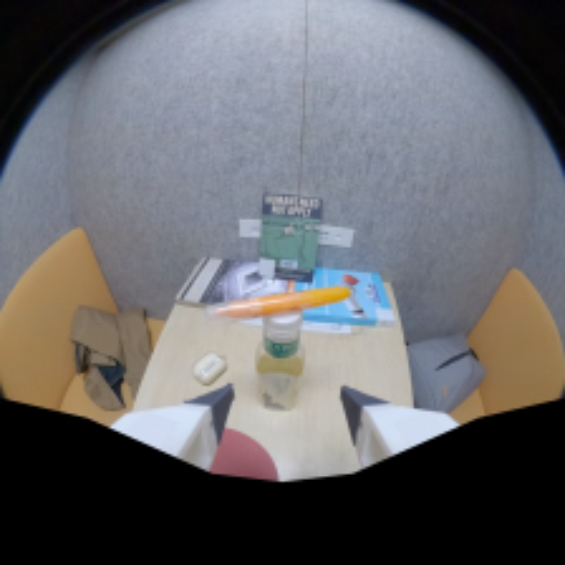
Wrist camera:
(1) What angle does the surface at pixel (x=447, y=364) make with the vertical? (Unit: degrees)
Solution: 84 deg
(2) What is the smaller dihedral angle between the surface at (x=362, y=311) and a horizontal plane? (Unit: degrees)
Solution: 2 deg
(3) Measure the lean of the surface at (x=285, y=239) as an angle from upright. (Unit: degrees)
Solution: 17 deg
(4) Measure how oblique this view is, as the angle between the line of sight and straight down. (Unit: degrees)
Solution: 53 deg
